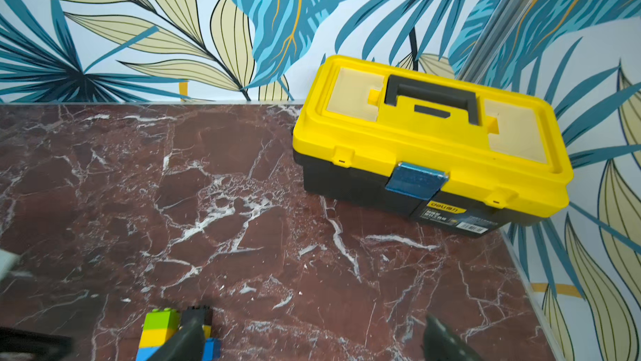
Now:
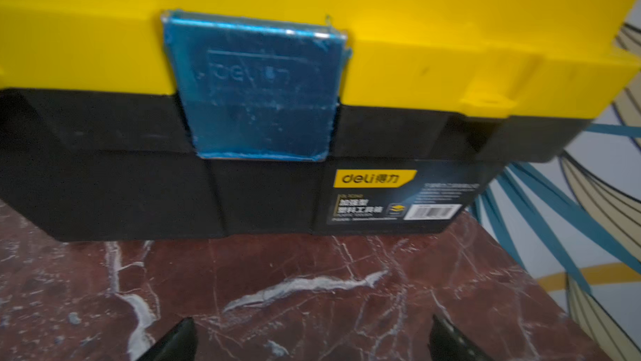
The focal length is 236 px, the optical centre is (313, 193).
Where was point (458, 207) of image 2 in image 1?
[486, 229]
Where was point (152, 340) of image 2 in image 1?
[340, 238]
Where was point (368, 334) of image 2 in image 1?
[422, 267]
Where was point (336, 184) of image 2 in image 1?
[428, 205]
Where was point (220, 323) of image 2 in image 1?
[364, 241]
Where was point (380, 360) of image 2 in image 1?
[425, 277]
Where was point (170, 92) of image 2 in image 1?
[389, 176]
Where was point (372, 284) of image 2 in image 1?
[430, 249]
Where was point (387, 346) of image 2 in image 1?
[429, 274]
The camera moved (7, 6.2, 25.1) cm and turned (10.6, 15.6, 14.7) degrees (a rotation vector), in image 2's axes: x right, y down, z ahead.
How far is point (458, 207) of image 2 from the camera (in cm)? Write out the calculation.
In image 1: (486, 229)
Lens distortion: small
Corrected for the turn = (486, 229) rotated by (-10.6, -15.6, -14.7) degrees = (413, 233)
Parallax in x = 413 - 458 = -45 px
Pixels from centre = 413 - 313 = 100 px
Depth = (focal length · move right - pixels from centre · move ahead) / parallax = (236 · 7 - 100 · 25.1) / (-45) = (1652 - 2510) / (-45) = -858 / (-45) = 19.1 cm
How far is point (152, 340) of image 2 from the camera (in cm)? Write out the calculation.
In image 1: (340, 238)
Lens distortion: small, but non-square pixels can throw off triangulation
Depth ≈ 15.4 cm
